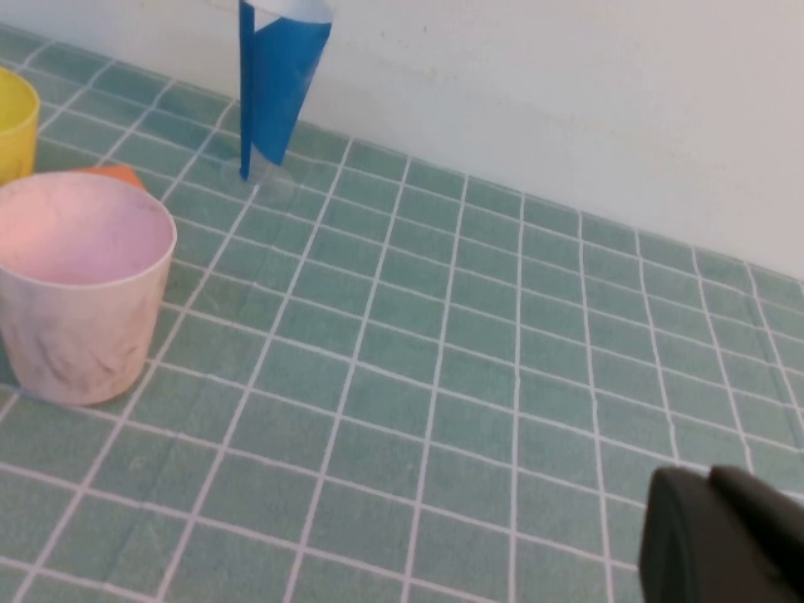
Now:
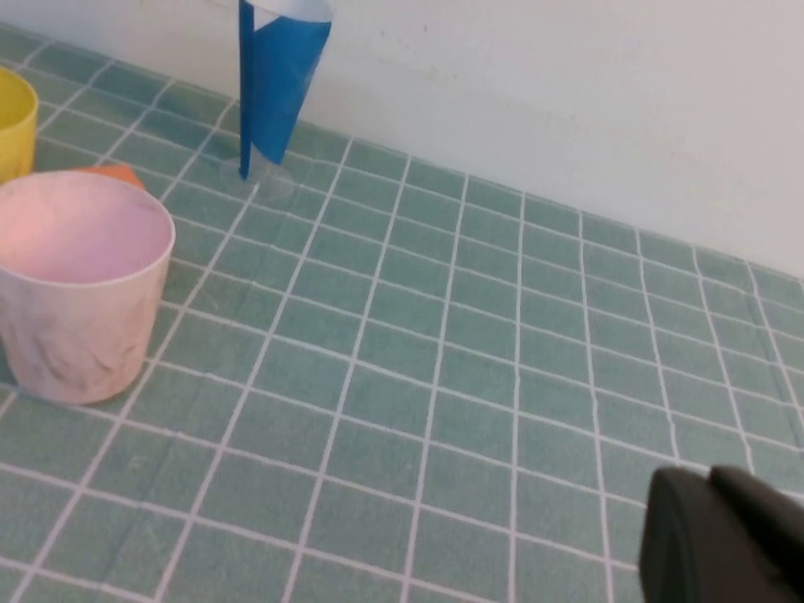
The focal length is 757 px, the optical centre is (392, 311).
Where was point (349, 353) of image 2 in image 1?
[350, 354]
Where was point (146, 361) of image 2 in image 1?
[147, 362]
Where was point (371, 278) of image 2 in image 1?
[371, 279]
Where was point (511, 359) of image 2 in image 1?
[511, 361]
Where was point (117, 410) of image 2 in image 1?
[119, 411]
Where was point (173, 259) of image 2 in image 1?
[175, 260]
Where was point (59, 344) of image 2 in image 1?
[61, 345]
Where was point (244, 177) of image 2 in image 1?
[244, 178]
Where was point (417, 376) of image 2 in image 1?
[418, 377]
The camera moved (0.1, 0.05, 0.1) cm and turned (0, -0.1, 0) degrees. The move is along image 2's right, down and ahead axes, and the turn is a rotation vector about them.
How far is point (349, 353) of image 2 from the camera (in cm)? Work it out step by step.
Match in image 1: (350, 354)
Lens distortion: small
With the camera's turn undone = (350, 354) rotated by (0, 0.1, 0) degrees = (351, 354)
Disparity in x = 351 − 349 = 2 px, too small to triangulate
Estimated depth ≈ 44.3 cm
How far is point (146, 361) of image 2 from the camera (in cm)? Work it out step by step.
Match in image 1: (147, 362)
Lens distortion: small
With the camera's turn undone = (147, 362) rotated by (0, 0.1, 0) degrees = (148, 362)
Disparity in x = 148 − 146 = 2 px, too small to triangulate
Estimated depth ≈ 39.6 cm
